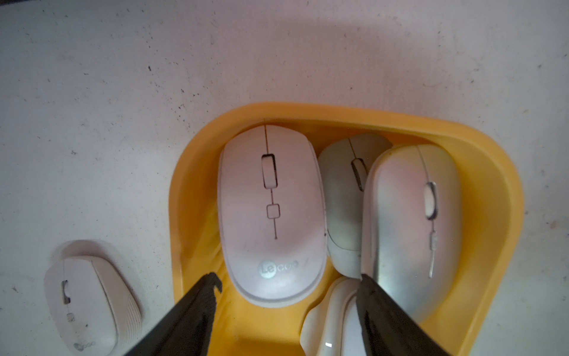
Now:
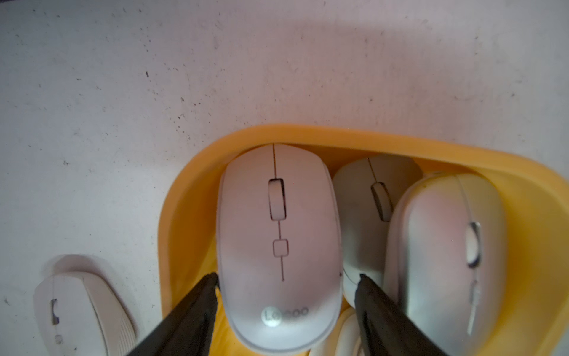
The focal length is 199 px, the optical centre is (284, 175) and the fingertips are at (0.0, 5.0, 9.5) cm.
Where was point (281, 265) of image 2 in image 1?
[274, 226]
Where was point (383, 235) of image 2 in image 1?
[360, 202]
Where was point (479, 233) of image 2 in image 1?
[435, 190]
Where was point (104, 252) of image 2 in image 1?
[111, 236]
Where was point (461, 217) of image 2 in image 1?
[421, 178]
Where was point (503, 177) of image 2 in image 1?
[452, 143]
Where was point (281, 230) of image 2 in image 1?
[273, 196]
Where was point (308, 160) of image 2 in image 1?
[295, 138]
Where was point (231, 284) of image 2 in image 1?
[232, 243]
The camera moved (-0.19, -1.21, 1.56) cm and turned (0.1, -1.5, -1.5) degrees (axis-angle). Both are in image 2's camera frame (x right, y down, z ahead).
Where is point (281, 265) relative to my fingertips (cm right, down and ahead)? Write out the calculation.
Same point in image 1: (274, 226)
Lens distortion: small
Without the rotation = (274, 226) rotated by (-0.1, 1.5, 1.5) degrees = (278, 226)
Parallax in y = 226 - 265 = -39 px
Pixels from centre = 226 - 175 = 51 px
Depth = (focal length * move down - pixels from centre * move ahead) / parallax = (199 * (-1.21) - 51 * 1.56) / (-39) = (-240.79 - 79.56) / (-39) = -320.35 / (-39) = 8.2 cm
Right of the camera ~ -0.1 cm
Down from the camera ~ 3.5 cm
From the fingertips = (right, down, depth) - fingertips = (-0.1, 3.5, 8.2) - (0.0, 5.0, 9.5) = (-0.1, -1.5, -1.3) cm
Is that point where the fingertips would close? no
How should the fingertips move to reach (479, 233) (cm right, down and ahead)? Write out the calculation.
Same point in image 1: (435, 190)
Lens distortion: small
Without the rotation = (435, 190) rotated by (-0.1, 1.5, 1.5) degrees = (443, 195)
Parallax in y = 195 - 233 = -38 px
Pixels from centre = 195 - 175 = 20 px
Depth = (focal length * move down - pixels from centre * move ahead) / parallax = (199 * (-1.21) - 20 * 1.56) / (-38) = (-240.79 - 31.2) / (-38) = -271.99 / (-38) = 7.2 cm
Right of the camera = (x - centre x) * depth / focal length = (479 - 284) * 7.2 / 199 = 7.1 cm
Down from the camera = (y - centre y) * depth / focal length = (233 - 175) * 7.2 / 199 = 2.1 cm
From the fingertips = (right, down, depth) - fingertips = (7.1, 2.1, 7.2) - (0.0, 5.0, 9.5) = (7.1, -2.9, -2.3) cm
Is that point where the fingertips would close? no
